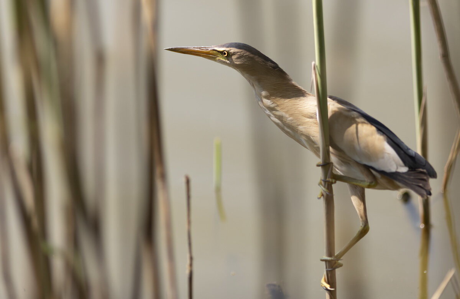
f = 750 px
> Compare the spot at pixel (384, 252) with the bird: which one is closer to the camera?
The bird
> Compare the depth of the spot at pixel (362, 120) and the spot at pixel (150, 4); which is closer to the camera?
The spot at pixel (150, 4)
> Let me know whether the spot at pixel (293, 94) is farther from the camera than 150 cm. (yes/no)
No
